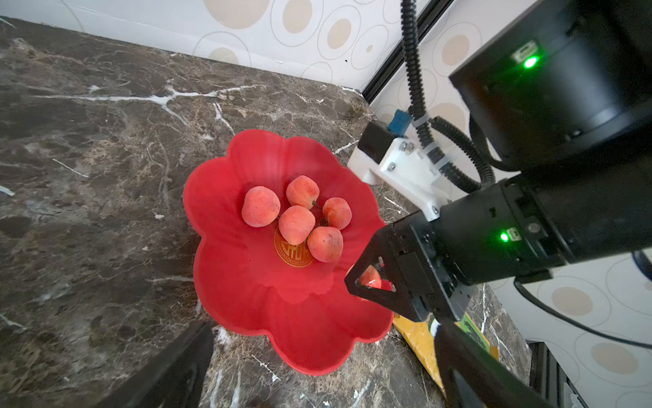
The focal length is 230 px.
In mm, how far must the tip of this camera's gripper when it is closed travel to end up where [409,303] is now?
93

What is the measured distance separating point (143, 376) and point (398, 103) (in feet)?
2.355

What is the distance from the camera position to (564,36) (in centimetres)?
8.9

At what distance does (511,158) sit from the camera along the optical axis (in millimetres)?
120

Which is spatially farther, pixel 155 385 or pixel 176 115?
pixel 176 115

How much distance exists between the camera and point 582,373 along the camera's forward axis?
1.604ft

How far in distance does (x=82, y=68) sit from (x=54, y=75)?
2.8 cm

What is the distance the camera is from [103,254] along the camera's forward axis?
185mm

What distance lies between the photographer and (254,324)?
0.179 m

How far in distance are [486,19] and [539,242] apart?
0.587 m

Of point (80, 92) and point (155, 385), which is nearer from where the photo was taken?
point (155, 385)

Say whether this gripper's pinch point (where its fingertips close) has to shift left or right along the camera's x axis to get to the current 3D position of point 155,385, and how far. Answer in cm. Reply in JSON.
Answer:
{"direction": "left", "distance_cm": 4.7}

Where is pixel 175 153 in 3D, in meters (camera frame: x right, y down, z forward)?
(-0.168, -0.054, 0.260)

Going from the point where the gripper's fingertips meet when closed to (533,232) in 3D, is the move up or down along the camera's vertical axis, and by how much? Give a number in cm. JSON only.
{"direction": "up", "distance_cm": 3.5}

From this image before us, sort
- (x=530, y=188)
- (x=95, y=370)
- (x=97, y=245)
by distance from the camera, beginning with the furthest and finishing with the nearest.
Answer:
(x=97, y=245) > (x=95, y=370) > (x=530, y=188)

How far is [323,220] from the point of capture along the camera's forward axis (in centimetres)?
32.6

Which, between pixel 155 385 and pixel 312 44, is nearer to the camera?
pixel 155 385

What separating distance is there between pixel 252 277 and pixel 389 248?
14.6 centimetres

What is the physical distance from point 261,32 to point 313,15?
0.105 meters

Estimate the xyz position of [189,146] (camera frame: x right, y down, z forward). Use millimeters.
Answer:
(-160, -64, 274)

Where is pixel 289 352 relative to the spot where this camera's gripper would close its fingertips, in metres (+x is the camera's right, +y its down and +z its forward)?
(-0.026, 0.060, 0.085)

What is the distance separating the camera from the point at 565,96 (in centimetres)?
9.5

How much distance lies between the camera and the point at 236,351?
20.3cm

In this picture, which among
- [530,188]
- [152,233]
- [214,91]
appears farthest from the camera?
[214,91]

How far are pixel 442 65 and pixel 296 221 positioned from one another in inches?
21.99

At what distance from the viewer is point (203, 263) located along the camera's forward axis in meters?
0.176

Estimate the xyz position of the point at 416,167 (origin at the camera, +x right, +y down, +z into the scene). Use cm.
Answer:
(7.6, -2.7, 18.5)
